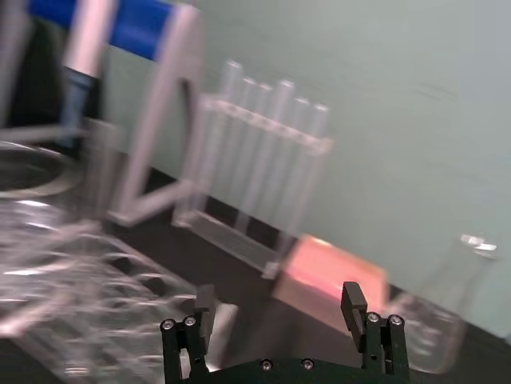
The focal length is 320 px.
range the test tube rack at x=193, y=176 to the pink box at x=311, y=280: 20 cm
